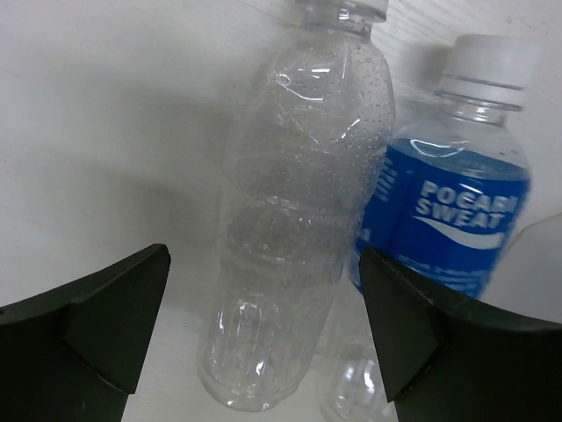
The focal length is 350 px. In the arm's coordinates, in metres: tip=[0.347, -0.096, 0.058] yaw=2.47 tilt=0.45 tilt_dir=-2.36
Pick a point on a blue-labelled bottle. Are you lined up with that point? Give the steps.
Blue-labelled bottle: pixel (448, 221)
Going straight down, the gripper lands at: (261, 221)
Error right in the picture ≈ 0.069 m
Error up in the picture ≈ 0.022 m
Picture right, in the arm's axes = (cos(yaw), sin(yaw)) = (cos(2.47), sin(2.47)) = (-0.783, 0.622)
Picture up, in the arm's axes = (-sin(yaw), cos(yaw)) = (-0.622, -0.783)
Move = error right * picture right + error up * picture up = 0.069 * (-0.783, 0.622) + 0.022 * (-0.622, -0.783) = (-0.068, 0.026) m
Target = tip + move = (0.347, -0.096) + (-0.068, 0.026) = (0.279, -0.070) m
Length of the move = sqrt((-0.068)^2 + 0.026^2) = 0.073 m
Lined up (within 0.02 m)? 0.073 >= 0.02, so no
